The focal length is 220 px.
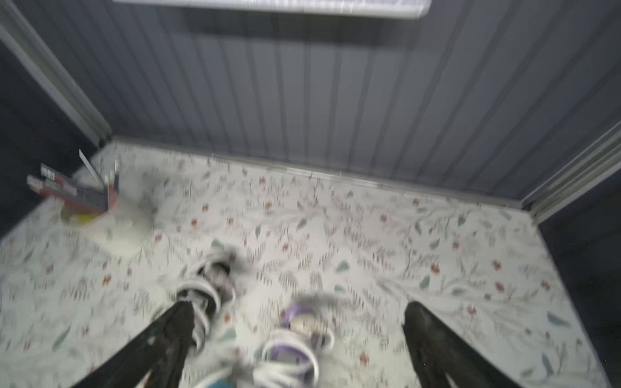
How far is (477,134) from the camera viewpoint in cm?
42.6

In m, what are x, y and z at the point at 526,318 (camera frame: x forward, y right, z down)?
(0.360, 0.374, 0.198)

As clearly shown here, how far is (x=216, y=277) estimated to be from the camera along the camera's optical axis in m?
0.361

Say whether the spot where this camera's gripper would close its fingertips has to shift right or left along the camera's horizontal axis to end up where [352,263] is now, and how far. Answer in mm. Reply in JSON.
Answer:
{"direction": "right", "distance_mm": 98}

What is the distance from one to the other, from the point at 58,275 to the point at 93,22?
480mm

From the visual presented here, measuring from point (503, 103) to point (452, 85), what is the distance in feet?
0.306

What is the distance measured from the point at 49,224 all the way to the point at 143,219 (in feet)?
0.822

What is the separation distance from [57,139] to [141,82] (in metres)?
0.311

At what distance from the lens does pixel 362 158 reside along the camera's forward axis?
536 millimetres

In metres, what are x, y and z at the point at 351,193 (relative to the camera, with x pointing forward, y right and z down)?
(0.522, 0.120, 0.008)

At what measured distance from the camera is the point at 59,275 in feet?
1.386

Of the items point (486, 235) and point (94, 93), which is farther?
point (94, 93)

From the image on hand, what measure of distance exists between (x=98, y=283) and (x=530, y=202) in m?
0.921

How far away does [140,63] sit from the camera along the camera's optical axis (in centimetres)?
49.1

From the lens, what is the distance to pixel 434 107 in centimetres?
40.8

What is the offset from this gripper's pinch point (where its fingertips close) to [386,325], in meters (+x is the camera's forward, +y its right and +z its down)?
(0.265, 0.141, 0.158)

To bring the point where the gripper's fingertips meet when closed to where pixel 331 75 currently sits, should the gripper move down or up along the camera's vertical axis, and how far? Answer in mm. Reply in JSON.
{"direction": "up", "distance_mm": 252}

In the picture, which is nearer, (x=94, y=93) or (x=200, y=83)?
(x=200, y=83)

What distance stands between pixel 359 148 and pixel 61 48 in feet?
2.416

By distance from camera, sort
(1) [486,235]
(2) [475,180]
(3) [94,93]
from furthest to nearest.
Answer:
1. (3) [94,93]
2. (2) [475,180]
3. (1) [486,235]

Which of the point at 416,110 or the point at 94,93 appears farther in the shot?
the point at 94,93

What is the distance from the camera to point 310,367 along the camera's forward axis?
0.941 feet

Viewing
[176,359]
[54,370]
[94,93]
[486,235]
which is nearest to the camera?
[176,359]

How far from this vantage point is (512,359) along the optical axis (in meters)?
0.330

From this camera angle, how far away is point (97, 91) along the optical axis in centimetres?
58.6

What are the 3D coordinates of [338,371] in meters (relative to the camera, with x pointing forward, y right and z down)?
(0.326, 0.056, 0.254)

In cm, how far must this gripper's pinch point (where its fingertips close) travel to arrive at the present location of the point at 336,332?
31.5
